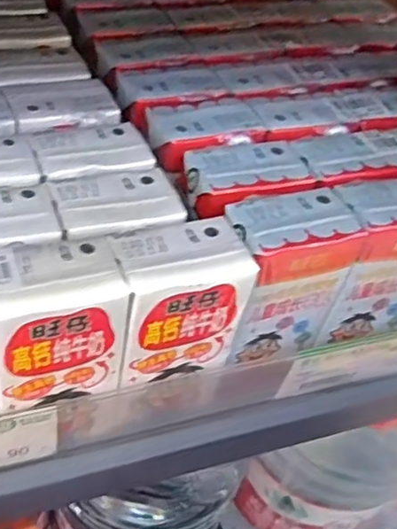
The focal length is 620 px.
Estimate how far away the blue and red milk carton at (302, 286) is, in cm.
26.7
